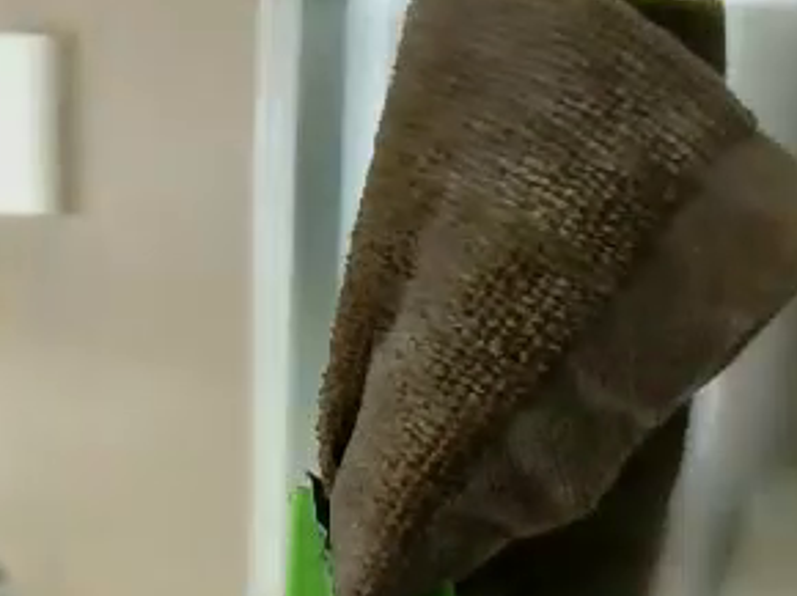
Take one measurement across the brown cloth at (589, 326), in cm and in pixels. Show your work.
Actual size ≈ 5.0 cm
Opposite edges: (347, 276), (732, 356)
Size in the image = √((732 − 347)² + (356 − 276)²) = 393 px
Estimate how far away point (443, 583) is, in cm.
11.5
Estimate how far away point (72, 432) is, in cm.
59.9
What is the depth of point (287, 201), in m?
0.331
